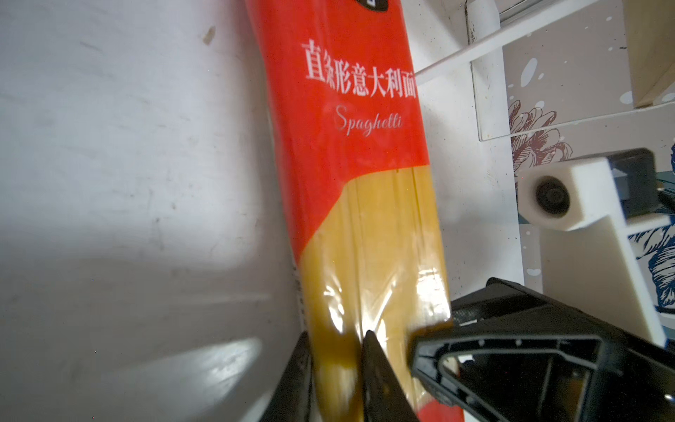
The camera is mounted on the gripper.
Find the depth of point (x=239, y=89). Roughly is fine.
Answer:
Looks like 9 centimeters.
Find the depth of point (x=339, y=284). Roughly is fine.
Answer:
Looks like 8 centimeters.
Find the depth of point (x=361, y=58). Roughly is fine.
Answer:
Looks like 10 centimeters.
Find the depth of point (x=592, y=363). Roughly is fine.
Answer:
Looks like 10 centimeters.
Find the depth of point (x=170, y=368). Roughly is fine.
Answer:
Looks like 7 centimeters.
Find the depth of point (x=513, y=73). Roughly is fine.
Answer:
Looks like 64 centimeters.
